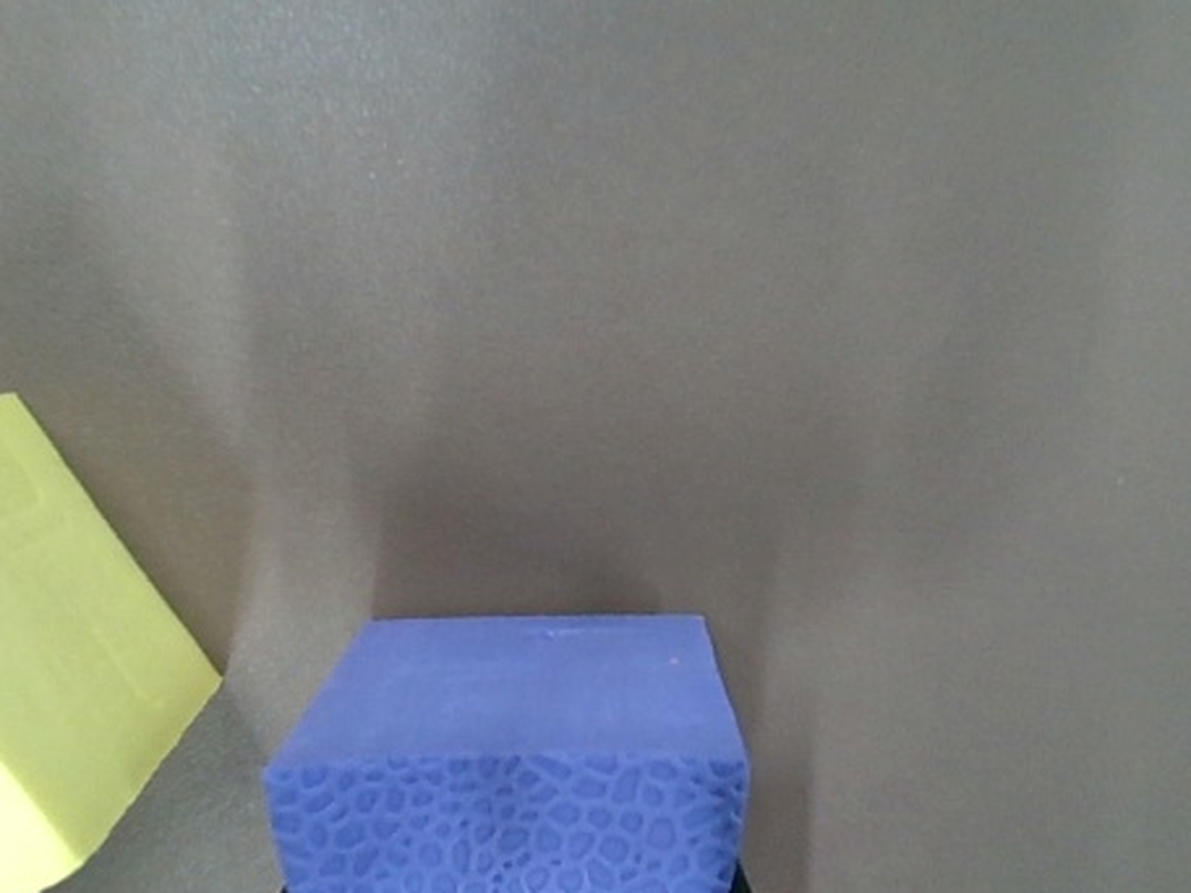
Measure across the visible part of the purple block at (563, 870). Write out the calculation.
Physical span ~ 5.4 cm
Edges: (285, 870), (732, 870)
Span in the image = 732 - 285 = 447 px
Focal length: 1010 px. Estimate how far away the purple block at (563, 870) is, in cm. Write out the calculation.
Distance from the camera = focal length * physical span / span in the image = 1010 * 5.4 / 447 = 12.2 cm
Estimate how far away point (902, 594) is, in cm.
18.4
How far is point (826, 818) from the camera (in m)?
0.19
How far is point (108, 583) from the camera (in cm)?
16.5
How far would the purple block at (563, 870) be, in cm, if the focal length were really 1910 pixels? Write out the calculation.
Distance from the camera = focal length * physical span / span in the image = 1910 * 5.4 / 447 = 23.1 cm
